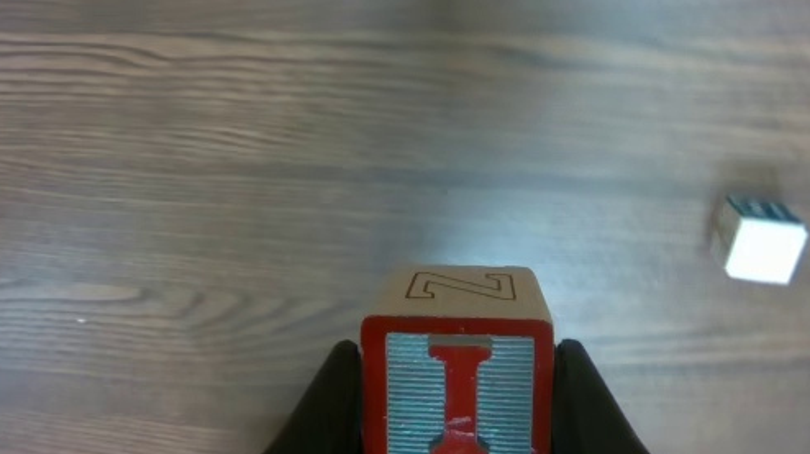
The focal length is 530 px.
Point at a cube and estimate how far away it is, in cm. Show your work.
Position in the image: (456, 330)
Opposite edges: (364, 372), (551, 372)
Size in pixels = 551 - 364 = 187 px
Actual size: about 2.9 cm
Distance from the camera = focal length * actual size / size in pixels = 530 * 2.9 / 187 = 8.2 cm
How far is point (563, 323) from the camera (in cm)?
32.0
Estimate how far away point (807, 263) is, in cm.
28.7
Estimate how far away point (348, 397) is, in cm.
7.8
